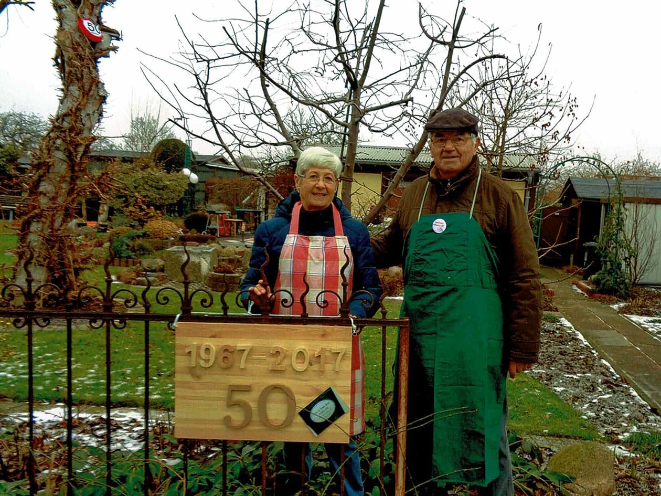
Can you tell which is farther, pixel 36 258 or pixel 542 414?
pixel 36 258

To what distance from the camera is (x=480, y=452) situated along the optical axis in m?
2.28

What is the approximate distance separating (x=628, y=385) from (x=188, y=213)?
18.5m

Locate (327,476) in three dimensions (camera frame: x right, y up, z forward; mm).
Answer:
(-14, -1142, 2632)

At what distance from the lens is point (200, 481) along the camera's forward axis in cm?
266

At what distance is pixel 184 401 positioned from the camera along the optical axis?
81.3 inches

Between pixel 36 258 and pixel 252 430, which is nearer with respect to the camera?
pixel 252 430

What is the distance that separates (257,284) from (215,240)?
44.7ft

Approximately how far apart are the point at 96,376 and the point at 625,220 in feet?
37.9

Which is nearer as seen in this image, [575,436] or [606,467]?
[606,467]

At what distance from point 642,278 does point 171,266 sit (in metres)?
10.8

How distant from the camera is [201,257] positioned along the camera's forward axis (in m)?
10.7

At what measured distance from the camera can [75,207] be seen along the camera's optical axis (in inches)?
282

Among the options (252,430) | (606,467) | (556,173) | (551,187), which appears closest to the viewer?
(252,430)

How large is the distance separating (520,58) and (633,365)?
4.10m

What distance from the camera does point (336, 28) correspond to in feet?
10.2

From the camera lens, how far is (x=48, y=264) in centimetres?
714

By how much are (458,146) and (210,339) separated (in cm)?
134

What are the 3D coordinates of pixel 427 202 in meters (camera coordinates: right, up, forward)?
(0.45, 0.21, 2.46)

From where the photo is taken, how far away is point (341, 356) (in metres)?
2.05

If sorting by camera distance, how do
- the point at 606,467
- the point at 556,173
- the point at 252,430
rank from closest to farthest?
1. the point at 252,430
2. the point at 606,467
3. the point at 556,173

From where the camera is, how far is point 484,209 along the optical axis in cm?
234

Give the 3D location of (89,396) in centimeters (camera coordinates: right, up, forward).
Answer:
(-193, -119, 427)
